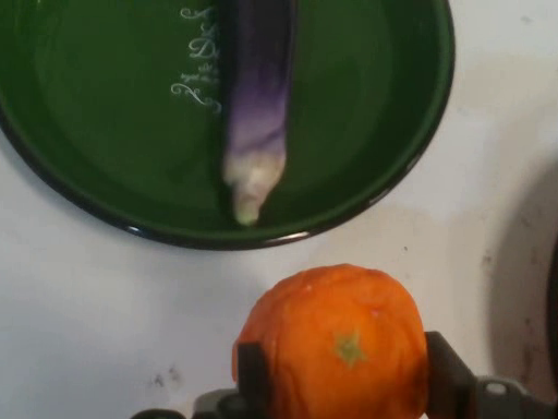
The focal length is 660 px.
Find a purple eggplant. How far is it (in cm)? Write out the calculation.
Position in the image: (256, 98)
Opposite edges: (226, 111), (287, 113)
Size in pixels = √((287 - 226)² + (113 - 111)²) = 61 px
True size ≈ 2.8 cm
Distance = focal length · true size / size in pixels = 660 · 2.8 / 61 = 30.3 cm
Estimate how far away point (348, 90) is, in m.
0.33
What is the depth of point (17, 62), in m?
0.31
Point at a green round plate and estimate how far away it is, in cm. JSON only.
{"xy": [81, 109], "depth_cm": 31.9}
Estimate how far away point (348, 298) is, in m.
0.17
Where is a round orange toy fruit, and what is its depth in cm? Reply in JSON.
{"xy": [343, 361], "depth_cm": 16.5}
